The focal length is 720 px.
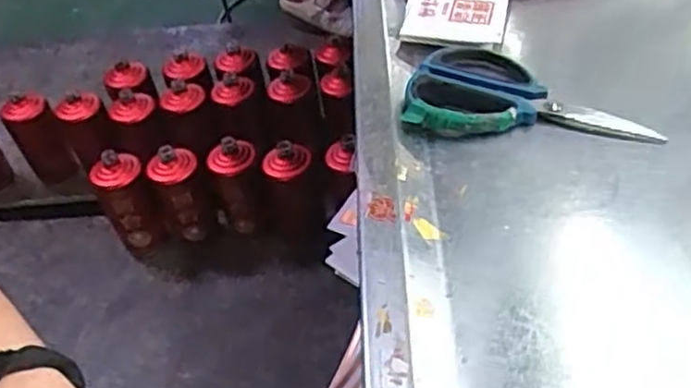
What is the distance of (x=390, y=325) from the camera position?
35.3cm

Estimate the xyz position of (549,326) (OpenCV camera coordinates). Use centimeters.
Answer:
(10.2, 6.6, 34.9)

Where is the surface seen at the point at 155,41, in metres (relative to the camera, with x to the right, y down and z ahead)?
(-0.466, -0.376, 1.844)

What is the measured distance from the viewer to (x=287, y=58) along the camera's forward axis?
1.352m

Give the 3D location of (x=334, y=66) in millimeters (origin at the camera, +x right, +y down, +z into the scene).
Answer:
(-18, -226, 1295)

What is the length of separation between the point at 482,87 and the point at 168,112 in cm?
91.9

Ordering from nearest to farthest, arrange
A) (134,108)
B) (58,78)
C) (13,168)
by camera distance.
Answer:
(134,108) < (13,168) < (58,78)

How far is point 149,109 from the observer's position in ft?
4.319

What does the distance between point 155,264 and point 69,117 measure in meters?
0.317

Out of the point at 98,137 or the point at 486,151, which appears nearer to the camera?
the point at 486,151

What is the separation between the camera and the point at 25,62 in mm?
1739

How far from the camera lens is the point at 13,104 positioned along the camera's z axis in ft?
4.446

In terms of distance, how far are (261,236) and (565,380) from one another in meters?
0.915

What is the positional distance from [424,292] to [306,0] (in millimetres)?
1398

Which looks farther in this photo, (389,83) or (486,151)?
(389,83)

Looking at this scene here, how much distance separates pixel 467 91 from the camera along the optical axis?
0.485 metres

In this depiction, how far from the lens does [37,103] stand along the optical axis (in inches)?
53.33

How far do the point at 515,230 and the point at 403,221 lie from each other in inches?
2.50

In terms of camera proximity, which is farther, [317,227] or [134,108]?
[134,108]

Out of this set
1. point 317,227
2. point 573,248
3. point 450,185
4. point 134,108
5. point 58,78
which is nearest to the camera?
point 573,248

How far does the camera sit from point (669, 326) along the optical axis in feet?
1.117

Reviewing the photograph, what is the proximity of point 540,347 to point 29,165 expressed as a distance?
1.311 metres

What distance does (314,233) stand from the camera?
1.186 meters
